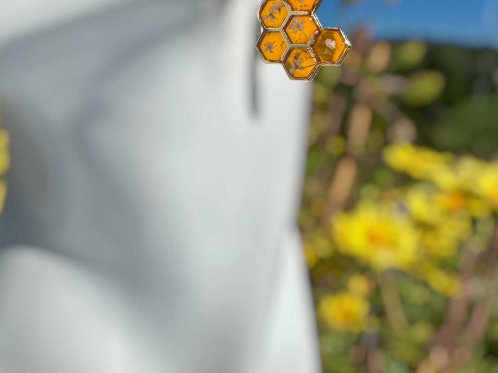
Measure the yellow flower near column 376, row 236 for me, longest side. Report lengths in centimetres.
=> ~4.4cm.
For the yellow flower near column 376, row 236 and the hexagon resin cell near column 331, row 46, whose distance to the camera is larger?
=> The yellow flower.
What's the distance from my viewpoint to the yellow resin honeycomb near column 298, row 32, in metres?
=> ~0.225m.
